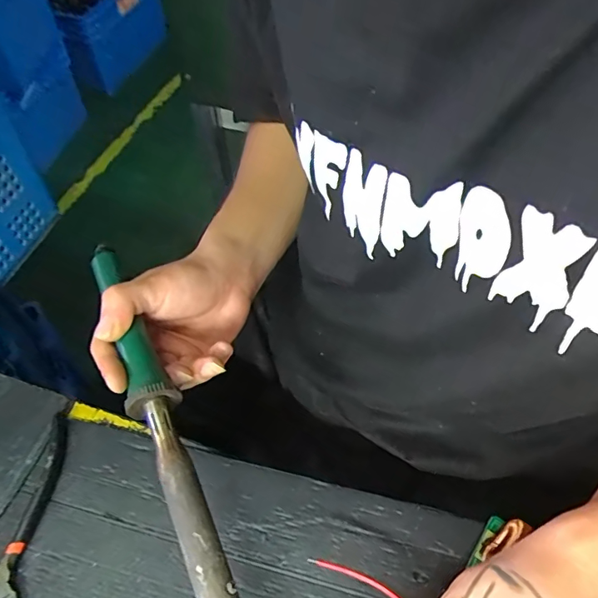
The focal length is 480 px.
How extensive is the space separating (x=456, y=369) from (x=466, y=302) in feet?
0.155

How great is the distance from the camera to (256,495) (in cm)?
33.3

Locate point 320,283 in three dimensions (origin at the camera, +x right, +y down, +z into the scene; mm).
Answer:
(16, -10, 370)

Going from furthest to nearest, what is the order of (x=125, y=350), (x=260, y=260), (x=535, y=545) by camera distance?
(x=260, y=260) → (x=125, y=350) → (x=535, y=545)

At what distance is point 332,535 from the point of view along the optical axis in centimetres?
31.4

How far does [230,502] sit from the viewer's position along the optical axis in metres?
0.329

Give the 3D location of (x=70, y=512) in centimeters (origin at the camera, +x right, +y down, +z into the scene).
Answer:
(-16.9, 15.9, 33.4)

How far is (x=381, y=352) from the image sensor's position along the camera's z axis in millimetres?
340

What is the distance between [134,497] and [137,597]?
0.224 ft

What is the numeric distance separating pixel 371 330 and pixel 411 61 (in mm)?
174

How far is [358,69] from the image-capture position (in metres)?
0.246

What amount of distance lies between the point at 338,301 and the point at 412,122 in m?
0.156

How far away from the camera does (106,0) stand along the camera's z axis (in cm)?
183.5

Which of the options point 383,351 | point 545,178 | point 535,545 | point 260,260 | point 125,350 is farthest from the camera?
point 260,260

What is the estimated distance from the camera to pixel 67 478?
0.350m

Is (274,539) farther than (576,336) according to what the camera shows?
Yes

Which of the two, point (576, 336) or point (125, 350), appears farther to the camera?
point (125, 350)

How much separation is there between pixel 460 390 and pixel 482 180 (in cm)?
13.1

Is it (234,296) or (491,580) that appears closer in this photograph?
(491,580)

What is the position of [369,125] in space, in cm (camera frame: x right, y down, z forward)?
(3.5, -8.5, 25.0)

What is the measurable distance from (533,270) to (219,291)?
207mm

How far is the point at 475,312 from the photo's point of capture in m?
0.258

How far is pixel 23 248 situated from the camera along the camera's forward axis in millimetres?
681
